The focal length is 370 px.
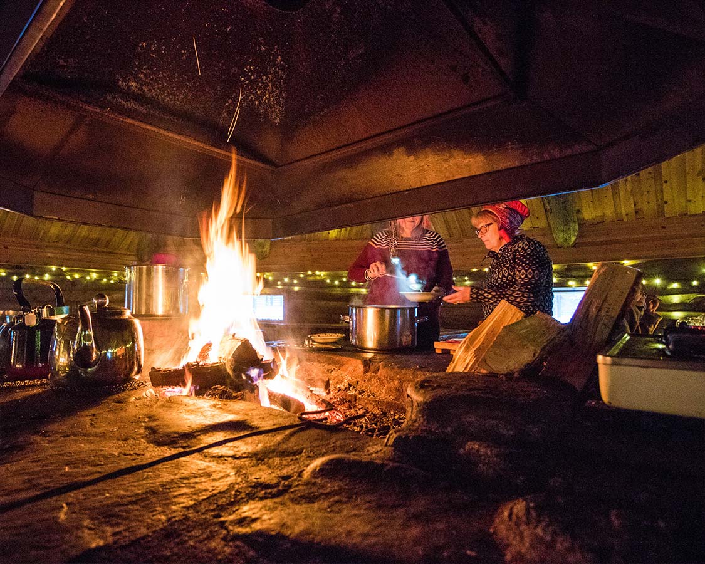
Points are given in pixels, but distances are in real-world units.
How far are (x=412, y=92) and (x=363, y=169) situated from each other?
756 millimetres

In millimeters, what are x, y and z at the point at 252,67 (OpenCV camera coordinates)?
(-589, -1261, 2197)

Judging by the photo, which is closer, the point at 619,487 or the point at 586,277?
the point at 619,487

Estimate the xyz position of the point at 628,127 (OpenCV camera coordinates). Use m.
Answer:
(1.44, -0.81, 1.95)

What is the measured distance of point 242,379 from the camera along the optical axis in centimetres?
272

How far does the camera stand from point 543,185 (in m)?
2.27

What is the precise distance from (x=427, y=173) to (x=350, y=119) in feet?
2.12

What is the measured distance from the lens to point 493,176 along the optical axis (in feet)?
7.98

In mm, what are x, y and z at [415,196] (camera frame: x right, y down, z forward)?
(465, -635, 2773)

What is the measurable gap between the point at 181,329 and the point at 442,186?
2.84 m

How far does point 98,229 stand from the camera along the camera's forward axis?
8617 mm

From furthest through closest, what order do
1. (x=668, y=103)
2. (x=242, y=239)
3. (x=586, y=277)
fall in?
(x=586, y=277) → (x=242, y=239) → (x=668, y=103)

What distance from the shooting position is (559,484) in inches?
43.6

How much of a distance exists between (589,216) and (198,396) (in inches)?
278

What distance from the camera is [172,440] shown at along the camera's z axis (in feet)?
5.13

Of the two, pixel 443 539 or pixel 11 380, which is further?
pixel 11 380

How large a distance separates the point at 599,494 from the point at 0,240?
10174mm

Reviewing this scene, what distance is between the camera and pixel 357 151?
2.71 meters

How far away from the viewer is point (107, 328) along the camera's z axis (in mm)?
2354

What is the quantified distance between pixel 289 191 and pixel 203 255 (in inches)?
245

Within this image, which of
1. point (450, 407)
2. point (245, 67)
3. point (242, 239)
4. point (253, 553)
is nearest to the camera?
point (253, 553)

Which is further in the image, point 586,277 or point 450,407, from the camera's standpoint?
point 586,277

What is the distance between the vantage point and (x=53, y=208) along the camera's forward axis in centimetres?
275
